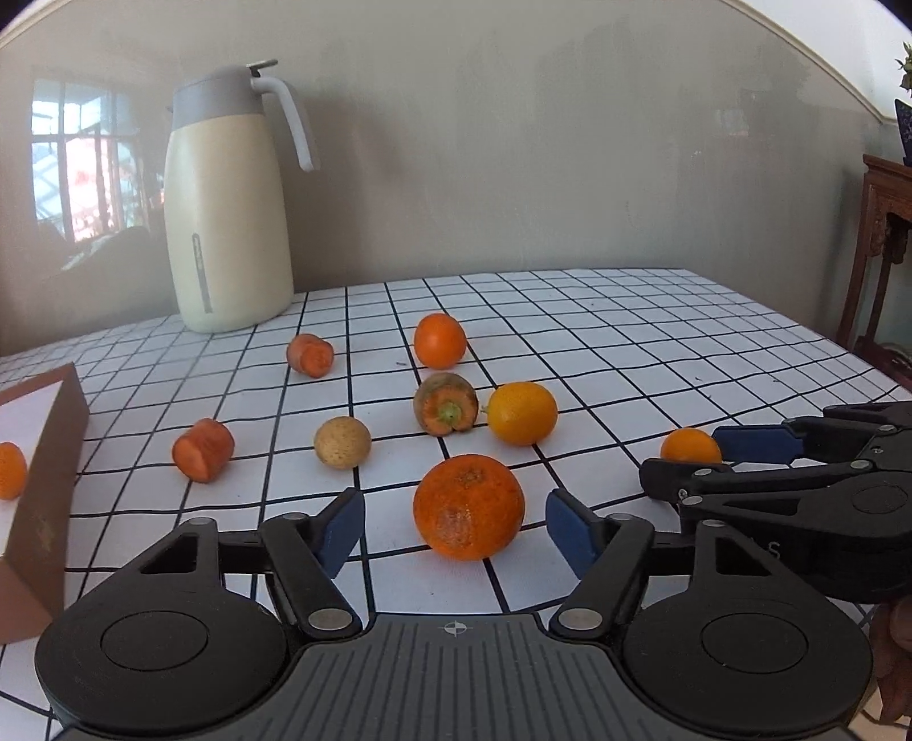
Q: If a robot used the cream thermos jug at <228, 211>'s position as its estimate of where the yellow-orange fruit at <522, 412> is, which way would that estimate be off in the image, right or left?
A: left
Q: A horizontal scan of the image sees the yellow-orange fruit at <522, 412> before the round tan fruit at <342, 442>. At which edge, left or right, does the scan finish?
A: left
Q: Relative to the yellow-orange fruit at <522, 412>, does the cream thermos jug at <228, 211> belong to the background or the foreground of the shot?
A: the background
